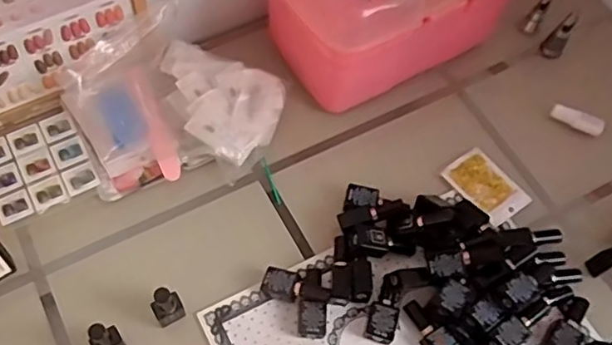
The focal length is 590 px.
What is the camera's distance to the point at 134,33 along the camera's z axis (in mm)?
746

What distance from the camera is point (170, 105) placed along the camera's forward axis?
2.528ft

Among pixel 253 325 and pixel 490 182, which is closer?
pixel 253 325

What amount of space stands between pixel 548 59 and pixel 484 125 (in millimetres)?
151

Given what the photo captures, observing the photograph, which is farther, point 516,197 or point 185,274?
point 516,197

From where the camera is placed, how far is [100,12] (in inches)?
27.68

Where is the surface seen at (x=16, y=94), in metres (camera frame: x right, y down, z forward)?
(-0.374, -0.101, 0.733)

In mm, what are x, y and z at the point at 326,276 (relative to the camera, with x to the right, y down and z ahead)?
(23, 121, 685)

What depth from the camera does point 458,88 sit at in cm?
85.7

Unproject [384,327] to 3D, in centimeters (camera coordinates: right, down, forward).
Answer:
(8.5, 17.1, 65.3)

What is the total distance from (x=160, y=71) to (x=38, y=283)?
31.7 centimetres

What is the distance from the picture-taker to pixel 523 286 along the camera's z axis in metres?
0.647

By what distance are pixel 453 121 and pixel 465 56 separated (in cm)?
10.1

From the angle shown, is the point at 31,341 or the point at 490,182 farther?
the point at 490,182

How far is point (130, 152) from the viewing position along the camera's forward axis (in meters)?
0.726

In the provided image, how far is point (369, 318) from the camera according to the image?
66.2 centimetres

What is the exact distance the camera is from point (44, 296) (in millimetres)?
660

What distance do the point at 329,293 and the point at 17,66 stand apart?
0.465 metres

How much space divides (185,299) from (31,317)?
180 mm

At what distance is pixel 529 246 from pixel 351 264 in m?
0.207

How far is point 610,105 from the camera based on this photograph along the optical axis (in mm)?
842
